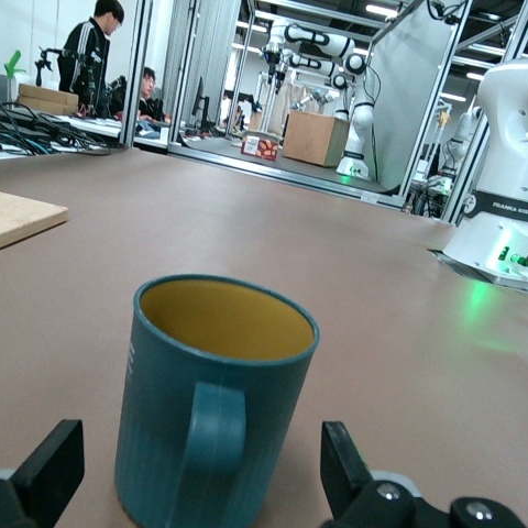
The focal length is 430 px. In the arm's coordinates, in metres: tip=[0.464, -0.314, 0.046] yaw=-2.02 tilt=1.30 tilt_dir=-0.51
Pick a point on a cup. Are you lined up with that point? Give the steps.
Cup: pixel (213, 408)
Going straight down, the gripper lands at: (203, 429)
Offset right in the picture ≈ 0.001 m
Offset up in the picture ≈ -0.015 m (measured in the arm's xy plane; from this camera angle, the point appears above the landing spot)
Picture right, in the arm's axes = (cos(yaw), sin(yaw)) = (cos(-2.02), sin(-2.02)) = (-0.434, -0.901)
Picture up, in the arm's axes = (-sin(yaw), cos(yaw)) = (0.901, -0.434)
Move = offset right × picture right + offset up × picture up = 0.001 × (-0.434, -0.901) + (-0.015) × (0.901, -0.434) = (-0.014, 0.006) m
Target = tip + move = (0.464, -0.314) + (-0.014, 0.006) = (0.450, -0.308) m
Length of the move = √((-0.014)² + 0.006²) = 0.015 m
Lined up (within 0.02 m)? 0.015 < 0.02, so yes
